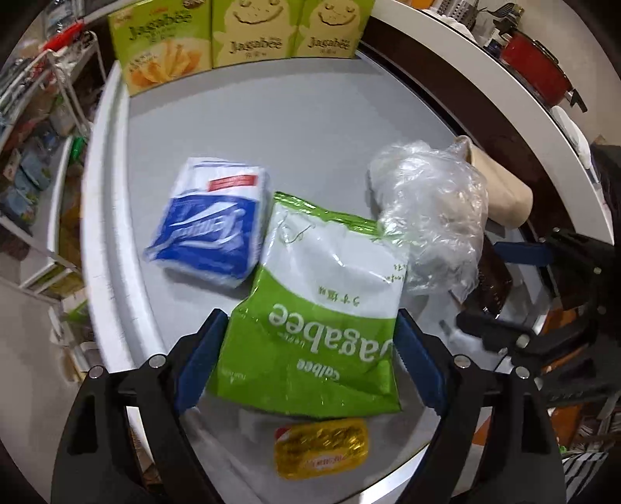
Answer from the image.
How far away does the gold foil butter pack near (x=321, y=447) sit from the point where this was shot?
8.8 centimeters or so.
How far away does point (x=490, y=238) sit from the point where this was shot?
18.1 centimeters or so.
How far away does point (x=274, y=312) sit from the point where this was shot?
10.3 centimeters or so.
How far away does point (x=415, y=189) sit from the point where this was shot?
11.9 centimeters or so.
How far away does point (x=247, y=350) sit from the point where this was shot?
9.6 centimeters or so.
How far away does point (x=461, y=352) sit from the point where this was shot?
13.6 centimeters or so.
